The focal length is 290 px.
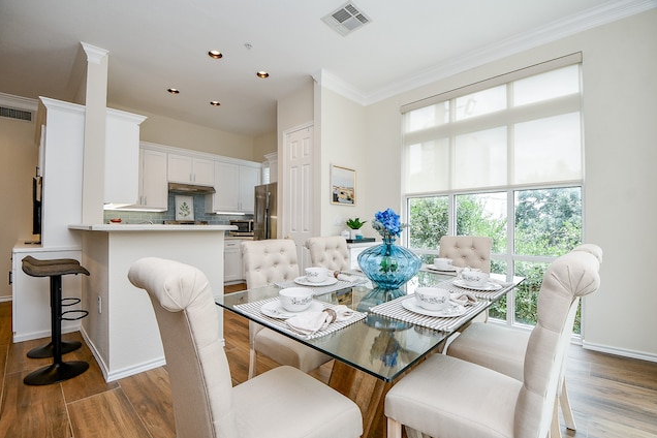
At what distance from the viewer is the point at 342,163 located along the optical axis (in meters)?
3.95

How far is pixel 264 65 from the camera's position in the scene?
136 inches

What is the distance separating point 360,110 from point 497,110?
1.80 m

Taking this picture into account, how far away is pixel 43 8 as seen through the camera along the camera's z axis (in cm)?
252

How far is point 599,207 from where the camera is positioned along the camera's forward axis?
2.56 meters

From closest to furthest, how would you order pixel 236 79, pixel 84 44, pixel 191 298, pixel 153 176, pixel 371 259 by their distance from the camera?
pixel 191 298 → pixel 371 259 → pixel 84 44 → pixel 236 79 → pixel 153 176

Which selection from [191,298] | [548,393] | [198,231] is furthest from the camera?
[198,231]

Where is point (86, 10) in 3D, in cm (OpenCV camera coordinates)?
(-216, -185, 256)

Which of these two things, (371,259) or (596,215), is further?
(596,215)

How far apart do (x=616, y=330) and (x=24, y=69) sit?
22.3 ft

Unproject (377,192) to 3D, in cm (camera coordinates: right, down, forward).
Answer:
(71, -38, 415)

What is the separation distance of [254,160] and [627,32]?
19.2 ft

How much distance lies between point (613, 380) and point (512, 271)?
120 cm

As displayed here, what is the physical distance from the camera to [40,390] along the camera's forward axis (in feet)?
6.18

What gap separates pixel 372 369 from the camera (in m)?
0.81

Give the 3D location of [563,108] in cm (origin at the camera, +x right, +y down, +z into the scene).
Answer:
(228, -107, 279)

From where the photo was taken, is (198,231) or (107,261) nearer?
(107,261)

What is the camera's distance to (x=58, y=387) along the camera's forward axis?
6.31ft

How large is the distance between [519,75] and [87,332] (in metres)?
4.97

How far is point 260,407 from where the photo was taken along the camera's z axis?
0.98 meters

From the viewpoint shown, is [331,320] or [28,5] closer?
[331,320]

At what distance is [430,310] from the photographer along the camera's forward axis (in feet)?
4.01

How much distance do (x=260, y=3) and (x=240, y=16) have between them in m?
0.27
